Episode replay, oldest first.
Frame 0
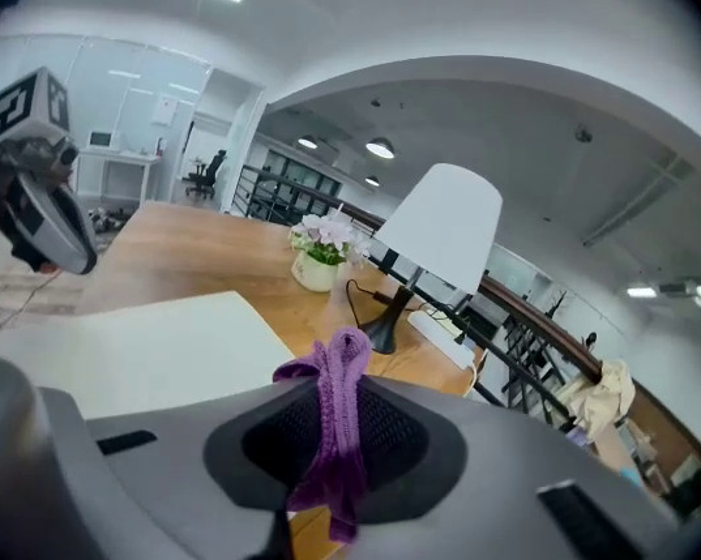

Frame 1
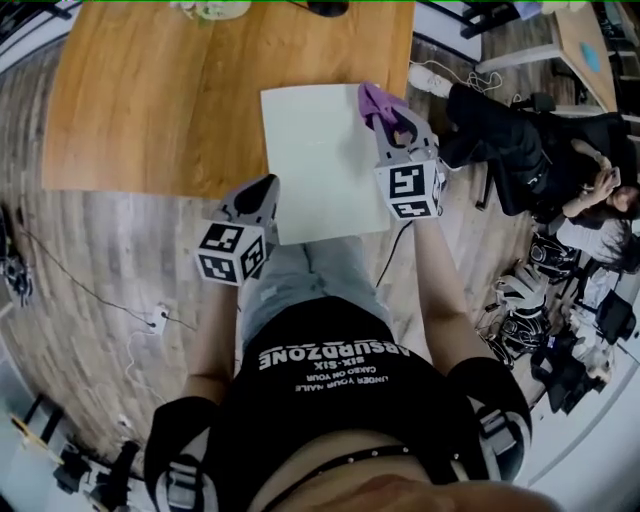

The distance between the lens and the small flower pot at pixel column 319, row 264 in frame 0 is 0.5 m.
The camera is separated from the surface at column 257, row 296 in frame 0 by 0.4 m.
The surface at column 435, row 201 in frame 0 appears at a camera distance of 0.3 m.
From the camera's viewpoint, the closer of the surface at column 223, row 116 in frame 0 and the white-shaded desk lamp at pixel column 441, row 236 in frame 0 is the white-shaded desk lamp at pixel column 441, row 236 in frame 0.
